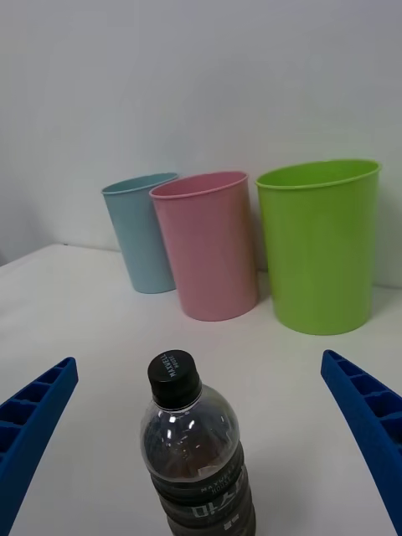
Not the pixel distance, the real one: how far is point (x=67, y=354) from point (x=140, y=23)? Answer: It's about 61.7 centimeters.
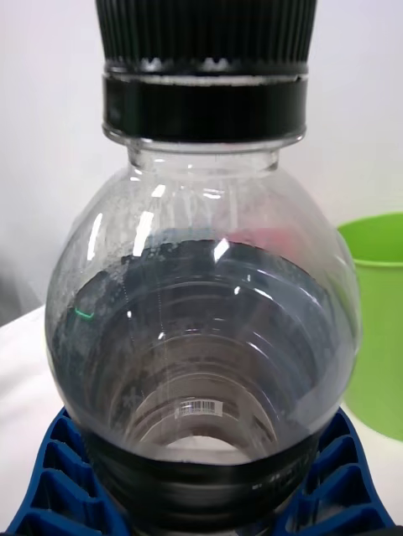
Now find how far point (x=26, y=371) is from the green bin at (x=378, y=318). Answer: Close to 66.2 centimeters.
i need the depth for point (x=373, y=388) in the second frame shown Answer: Point (x=373, y=388) in the second frame shown sits about 36.5 centimeters away.
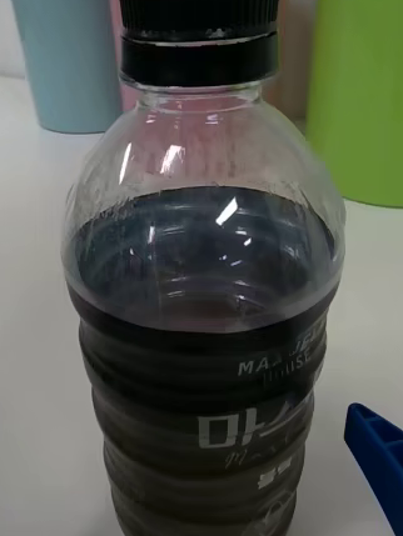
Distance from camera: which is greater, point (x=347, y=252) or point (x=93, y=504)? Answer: Point (x=347, y=252), I'd say.
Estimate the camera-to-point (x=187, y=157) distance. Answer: 9.8 centimeters from the camera.
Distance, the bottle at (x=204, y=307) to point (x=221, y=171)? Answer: Estimated: 2.7 centimeters.
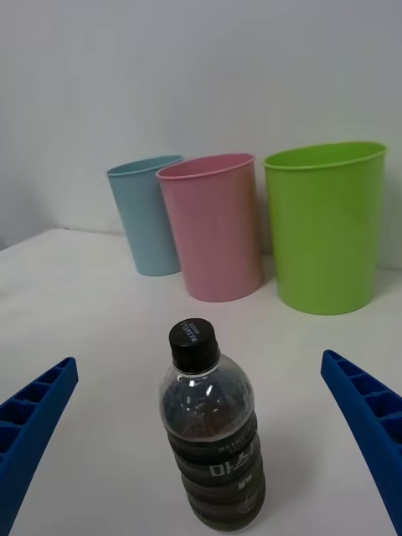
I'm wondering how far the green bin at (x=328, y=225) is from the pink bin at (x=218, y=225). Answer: Around 16.3 centimeters, point to point.
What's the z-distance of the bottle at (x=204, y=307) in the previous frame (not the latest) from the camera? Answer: 9.9 centimeters, roughly.
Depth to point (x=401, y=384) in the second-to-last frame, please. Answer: The camera is 24.4 centimeters from point (x=401, y=384) in the second-to-last frame.
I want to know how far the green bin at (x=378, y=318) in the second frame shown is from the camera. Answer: I'd estimate 32.6 centimeters.
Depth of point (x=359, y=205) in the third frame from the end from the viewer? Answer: 45.8 centimeters or so.
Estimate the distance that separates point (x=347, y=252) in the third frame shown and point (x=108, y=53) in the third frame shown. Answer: Around 34.0 centimeters, point to point.
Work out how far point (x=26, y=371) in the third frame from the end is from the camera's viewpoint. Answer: 67.9 centimeters.
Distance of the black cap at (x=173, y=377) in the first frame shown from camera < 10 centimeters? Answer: No
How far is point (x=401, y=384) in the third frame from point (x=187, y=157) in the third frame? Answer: That's roughly 19.3 centimeters.
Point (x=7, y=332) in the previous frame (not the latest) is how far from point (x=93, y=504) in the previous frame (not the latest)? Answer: approx 12.4 centimeters
